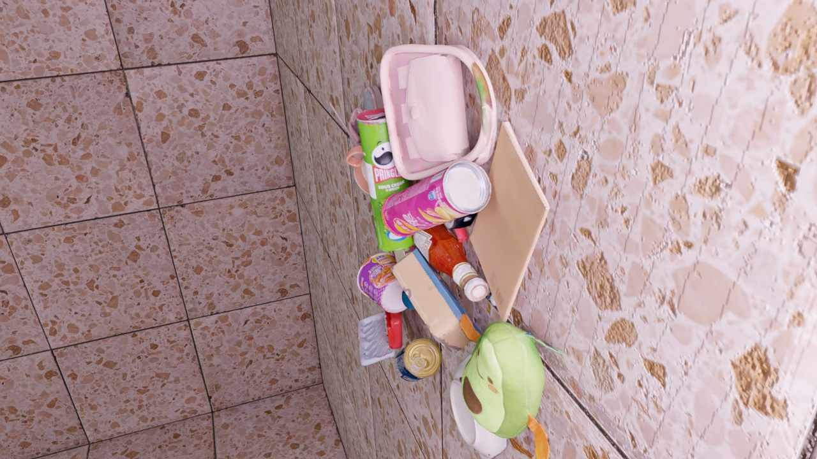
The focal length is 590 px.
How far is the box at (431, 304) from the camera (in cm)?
93.7
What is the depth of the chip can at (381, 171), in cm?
96.6
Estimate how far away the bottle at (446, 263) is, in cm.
90.8
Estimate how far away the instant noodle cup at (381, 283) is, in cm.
124.5
